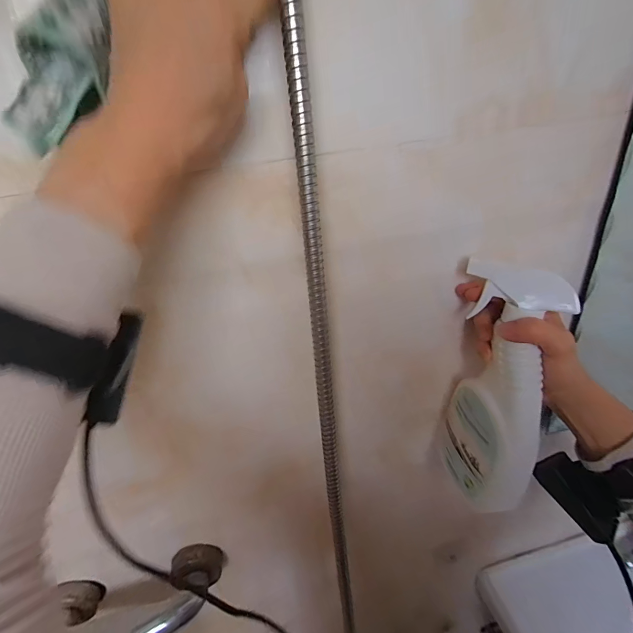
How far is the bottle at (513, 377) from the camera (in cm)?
33.4
